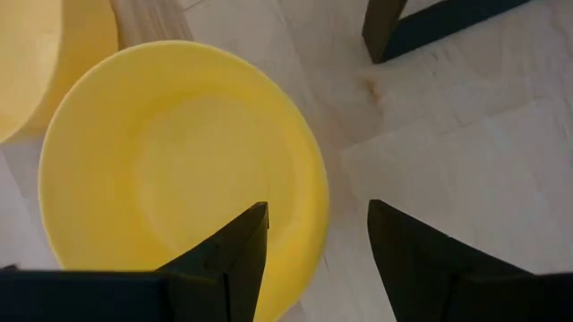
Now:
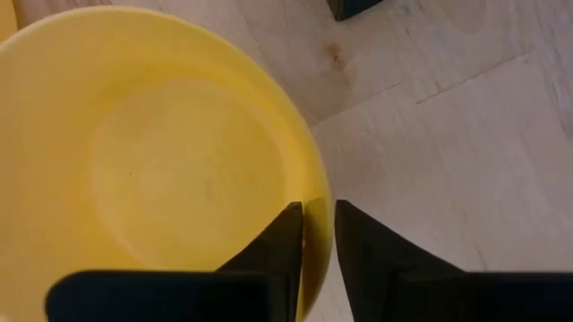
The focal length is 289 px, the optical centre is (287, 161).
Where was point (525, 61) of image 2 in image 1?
[538, 106]
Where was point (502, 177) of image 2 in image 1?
[515, 206]
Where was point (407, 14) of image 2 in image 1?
[435, 60]
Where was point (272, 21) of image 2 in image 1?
[321, 59]
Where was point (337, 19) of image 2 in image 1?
[374, 61]
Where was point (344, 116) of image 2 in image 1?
[375, 141]
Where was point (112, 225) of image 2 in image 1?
[168, 217]
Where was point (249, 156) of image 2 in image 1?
[291, 168]
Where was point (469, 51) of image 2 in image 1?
[488, 94]
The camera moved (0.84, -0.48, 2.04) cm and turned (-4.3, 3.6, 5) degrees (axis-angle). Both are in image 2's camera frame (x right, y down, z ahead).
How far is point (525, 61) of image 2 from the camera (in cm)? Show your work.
In image 1: (538, 106)
Lens distortion: small
Without the rotation = (538, 106) rotated by (4.3, -3.6, -5) degrees = (506, 66)
Parallax in x = 506 − 525 = -19 px
Pixels from centre = 506 − 287 = 219 px
Depth = (focal length × move right − pixels from centre × move ahead) ÷ parallax = (289 × 0.84 − 219 × 2.04) ÷ (-19) = (242.76 − 446.76) ÷ (-19) = -204 ÷ (-19) = 10.7 cm
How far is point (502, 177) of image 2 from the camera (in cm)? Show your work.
In image 1: (515, 206)
Lens distortion: small
Without the rotation = (515, 206) rotated by (4.3, -3.6, -5) degrees = (488, 164)
Parallax in x = 488 − 502 = -14 px
Pixels from centre = 488 − 287 = 201 px
Depth = (focal length × move right − pixels from centre × move ahead) ÷ parallax = (289 × 0.84 − 201 × 2.04) ÷ (-14) = (242.76 − 410.04) ÷ (-14) = -167.28 ÷ (-14) = 11.9 cm
